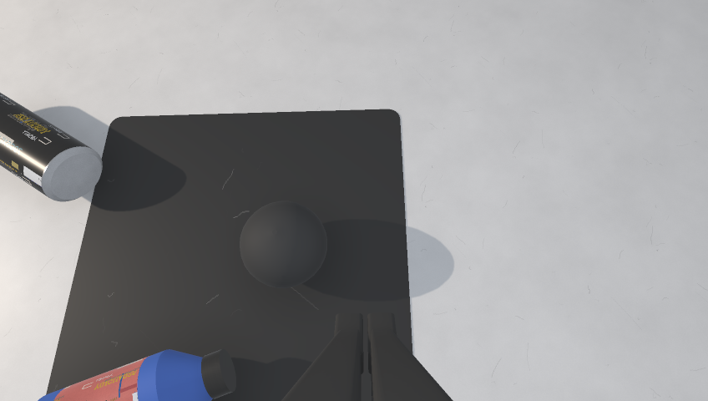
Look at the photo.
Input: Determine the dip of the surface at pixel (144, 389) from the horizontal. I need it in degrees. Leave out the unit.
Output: 10
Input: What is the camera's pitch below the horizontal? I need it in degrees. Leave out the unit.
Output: 69
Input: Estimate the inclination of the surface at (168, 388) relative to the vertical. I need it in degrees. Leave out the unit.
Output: 58
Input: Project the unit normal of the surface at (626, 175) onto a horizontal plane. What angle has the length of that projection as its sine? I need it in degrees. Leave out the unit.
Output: 0
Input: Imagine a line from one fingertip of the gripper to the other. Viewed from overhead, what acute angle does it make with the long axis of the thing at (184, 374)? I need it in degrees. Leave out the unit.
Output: 20
